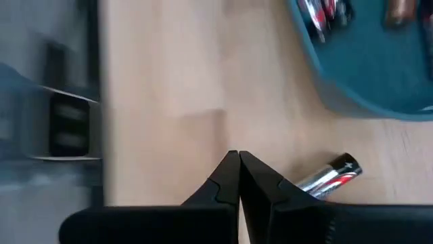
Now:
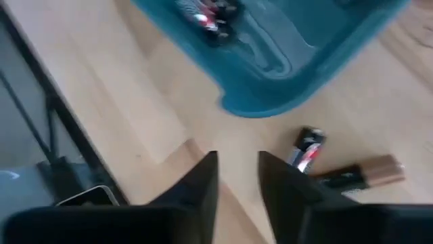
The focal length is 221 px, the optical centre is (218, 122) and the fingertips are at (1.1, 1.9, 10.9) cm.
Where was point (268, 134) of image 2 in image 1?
[303, 145]
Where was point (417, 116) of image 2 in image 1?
out of view
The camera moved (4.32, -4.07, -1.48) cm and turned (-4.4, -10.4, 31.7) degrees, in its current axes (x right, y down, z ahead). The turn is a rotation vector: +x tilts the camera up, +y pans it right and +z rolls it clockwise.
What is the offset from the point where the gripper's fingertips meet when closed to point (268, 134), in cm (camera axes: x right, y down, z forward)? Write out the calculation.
Match in image 1: (303, 145)
Lens distortion: small
Corrected for the turn = (303, 145) rotated by (4.4, 10.4, -31.7) degrees = (346, 66)
Disparity in x = 346 - 268 = 78 px
Pixels from centre = 346 - 218 = 128 px
Depth = (focal length * move right - pixels from centre * move ahead) / disparity = (221 * 4.32 - 128 * (-1.48)) / 78 = (954.72 - (-189.44)) / 78 = 1144.16 / 78 = 14.7 cm
Right of the camera = (x - centre x) * depth / focal length = (268 - 218) * 14.7 / 221 = 3.3 cm
Down from the camera = (y - centre y) * depth / focal length = (134 - 122) * 14.7 / 221 = 0.8 cm
From the fingertips = (right, down, depth) - fingertips = (3.3, 0.8, 14.7) - (1.1, 1.9, 10.9) = (2.2, -1.1, 3.8) cm
Between the fingers? no
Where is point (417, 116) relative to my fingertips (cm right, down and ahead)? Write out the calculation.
Match in image 1: out of view, so can't triangulate
Estimated depth ~ 11.1 cm
Right of the camera ~ 10.2 cm
Down from the camera ~ -0.3 cm
From the fingertips = (right, down, depth) - fingertips = (10.2, -0.3, 11.1) - (1.1, 1.9, 10.9) = (9.1, -2.2, 0.2) cm
Between the fingers? no
